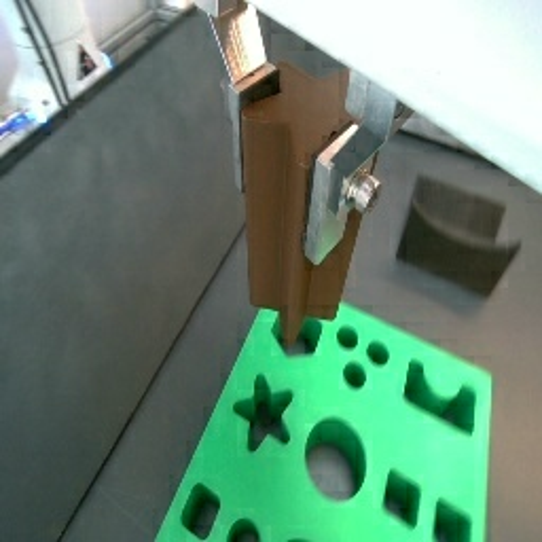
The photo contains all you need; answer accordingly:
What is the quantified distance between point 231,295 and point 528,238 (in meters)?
0.423

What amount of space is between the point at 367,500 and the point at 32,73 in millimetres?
601

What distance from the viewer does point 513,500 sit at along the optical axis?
310 mm

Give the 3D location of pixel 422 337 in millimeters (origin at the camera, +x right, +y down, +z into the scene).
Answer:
(189, 58, 396)

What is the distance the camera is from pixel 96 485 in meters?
0.325

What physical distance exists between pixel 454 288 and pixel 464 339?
0.058m

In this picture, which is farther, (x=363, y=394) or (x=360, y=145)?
(x=363, y=394)

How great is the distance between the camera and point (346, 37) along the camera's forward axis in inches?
3.07

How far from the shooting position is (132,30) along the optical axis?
2.905ft

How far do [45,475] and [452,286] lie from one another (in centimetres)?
47.9

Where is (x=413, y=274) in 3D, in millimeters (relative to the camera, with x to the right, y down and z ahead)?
(200, 1, 442)

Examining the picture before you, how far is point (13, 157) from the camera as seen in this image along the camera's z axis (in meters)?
0.320

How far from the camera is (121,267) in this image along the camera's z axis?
14.31 inches

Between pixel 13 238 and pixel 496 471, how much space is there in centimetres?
48.9

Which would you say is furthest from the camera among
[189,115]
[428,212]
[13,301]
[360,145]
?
[428,212]

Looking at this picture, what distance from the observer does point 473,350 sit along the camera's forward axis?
38.6cm

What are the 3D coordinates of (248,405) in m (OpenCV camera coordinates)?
(-0.015, 0.095, 0.318)

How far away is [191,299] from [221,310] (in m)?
0.038

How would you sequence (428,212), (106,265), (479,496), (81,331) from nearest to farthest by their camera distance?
(479,496)
(81,331)
(106,265)
(428,212)

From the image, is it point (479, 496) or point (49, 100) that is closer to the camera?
point (479, 496)

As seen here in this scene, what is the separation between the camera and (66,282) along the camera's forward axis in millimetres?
326

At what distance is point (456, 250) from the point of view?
1.326 feet

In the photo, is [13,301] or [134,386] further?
[134,386]
